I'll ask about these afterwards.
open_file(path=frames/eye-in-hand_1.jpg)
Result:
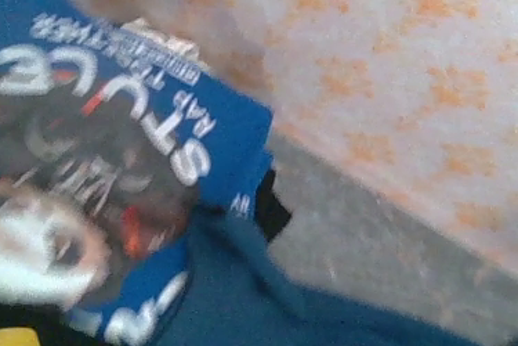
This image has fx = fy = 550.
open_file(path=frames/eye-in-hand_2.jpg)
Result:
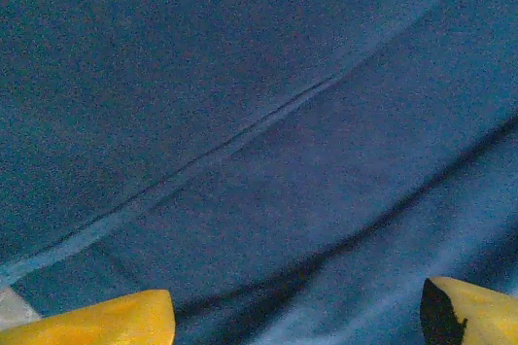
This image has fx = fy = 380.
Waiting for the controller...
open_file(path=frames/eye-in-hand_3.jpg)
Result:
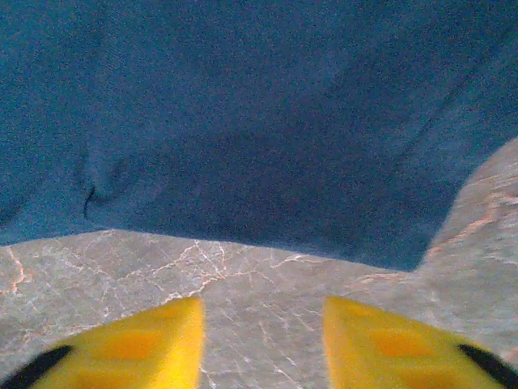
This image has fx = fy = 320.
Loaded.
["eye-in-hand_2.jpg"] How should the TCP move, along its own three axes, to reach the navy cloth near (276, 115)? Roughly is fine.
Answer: left by 0 inches / up by 1 inch / forward by 2 inches
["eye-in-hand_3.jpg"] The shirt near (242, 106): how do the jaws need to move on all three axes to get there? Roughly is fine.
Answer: left by 0 inches / up by 2 inches / forward by 2 inches
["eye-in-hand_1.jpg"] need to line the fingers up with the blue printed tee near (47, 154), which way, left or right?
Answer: left
